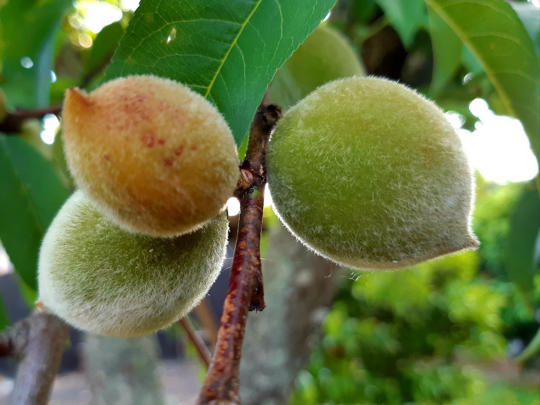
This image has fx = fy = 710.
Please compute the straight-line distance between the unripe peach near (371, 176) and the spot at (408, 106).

16 millimeters

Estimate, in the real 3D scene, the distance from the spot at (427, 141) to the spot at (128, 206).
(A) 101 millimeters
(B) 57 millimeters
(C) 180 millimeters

(B) 57 millimeters

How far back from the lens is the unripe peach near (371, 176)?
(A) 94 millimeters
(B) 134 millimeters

(B) 134 millimeters

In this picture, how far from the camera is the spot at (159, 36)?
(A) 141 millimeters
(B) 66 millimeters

(A) 141 millimeters

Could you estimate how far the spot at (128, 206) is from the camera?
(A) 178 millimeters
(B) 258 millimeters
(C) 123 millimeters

(C) 123 millimeters

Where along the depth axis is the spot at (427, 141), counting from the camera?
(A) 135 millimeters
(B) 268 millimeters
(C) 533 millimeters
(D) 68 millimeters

(A) 135 millimeters

